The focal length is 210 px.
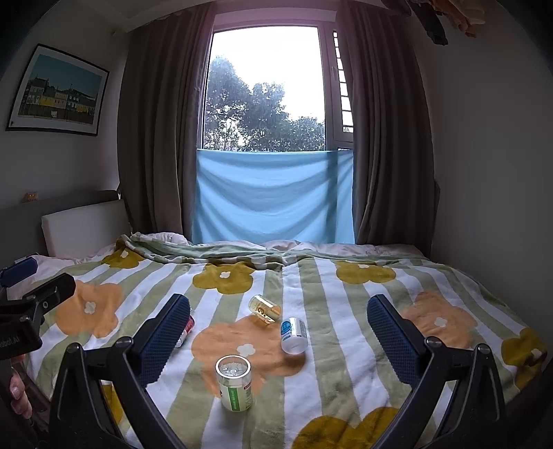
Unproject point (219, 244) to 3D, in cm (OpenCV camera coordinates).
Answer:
(-25.0, 3.5, 90.1)

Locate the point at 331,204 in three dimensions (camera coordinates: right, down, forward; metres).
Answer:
(0.339, -0.199, 1.286)

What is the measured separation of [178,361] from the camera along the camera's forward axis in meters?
0.343

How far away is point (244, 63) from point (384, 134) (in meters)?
1.040

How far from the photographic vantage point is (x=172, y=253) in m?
0.839

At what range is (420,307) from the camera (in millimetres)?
466

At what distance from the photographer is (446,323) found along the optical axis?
37.7 centimetres

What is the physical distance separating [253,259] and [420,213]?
3.180 ft

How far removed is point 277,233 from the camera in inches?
50.91

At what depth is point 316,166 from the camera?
1.218 meters

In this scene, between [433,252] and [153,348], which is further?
[433,252]

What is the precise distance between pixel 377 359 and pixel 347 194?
1.049 meters

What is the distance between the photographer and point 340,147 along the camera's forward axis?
46.94 inches

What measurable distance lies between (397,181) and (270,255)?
810mm

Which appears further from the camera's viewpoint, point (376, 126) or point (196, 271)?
point (376, 126)

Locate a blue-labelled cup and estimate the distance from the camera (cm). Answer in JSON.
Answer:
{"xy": [294, 335], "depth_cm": 38.7}

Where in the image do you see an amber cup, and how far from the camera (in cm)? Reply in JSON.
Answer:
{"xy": [265, 309], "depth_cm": 51.0}

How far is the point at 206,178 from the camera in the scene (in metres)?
1.210

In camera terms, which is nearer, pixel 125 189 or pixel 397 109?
pixel 397 109
